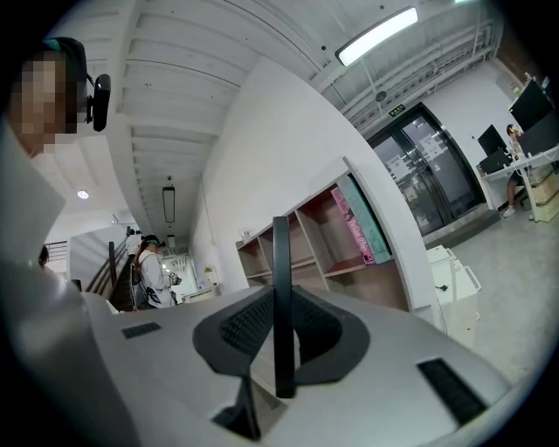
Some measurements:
Prompt: Check whether point [219, 151] lies at a greater depth than point [197, 175].
(A) Yes
(B) No
Response: B

Prompt: What's the z-distance of point [201, 121] from the camera?
(A) 55.5 cm
(B) 25.7 cm
(C) 119.8 cm
(D) 258.7 cm
Response: C

Prompt: Estimate depth: point [244, 220].
(A) 16.8 cm
(B) 58.0 cm
(C) 31.2 cm
(D) 107.7 cm
Response: D

Prompt: So how much further back is point [239, 146] than point [299, 157], then?
(A) 90.7 cm
(B) 43.0 cm
Response: B

